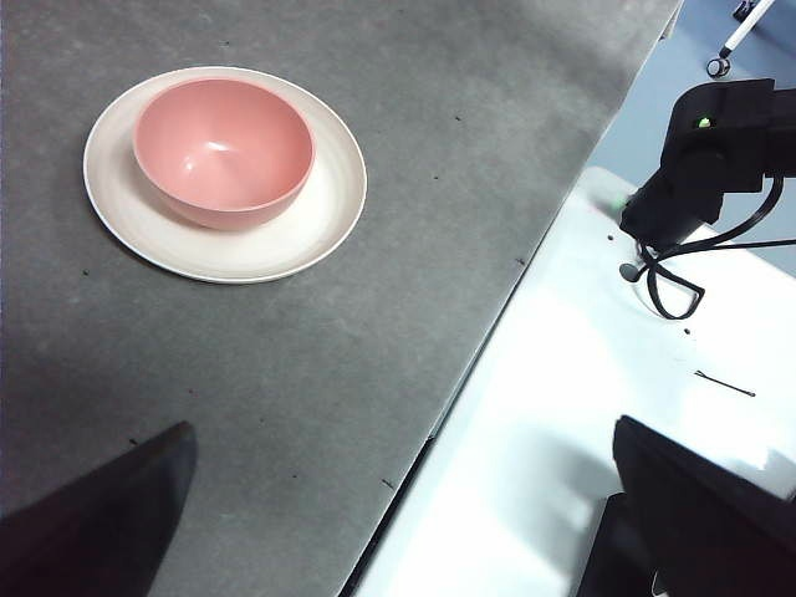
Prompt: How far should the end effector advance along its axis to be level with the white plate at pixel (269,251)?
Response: 0.298 meters

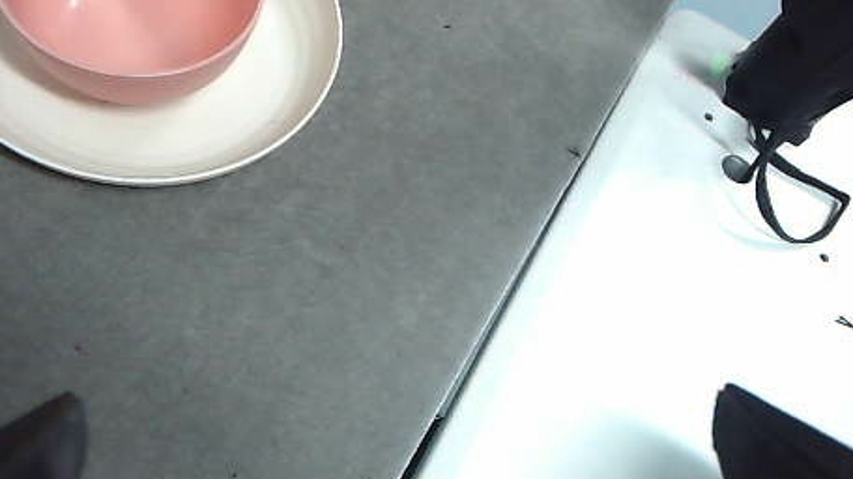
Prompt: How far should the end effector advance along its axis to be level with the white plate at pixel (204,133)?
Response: 0.301 meters

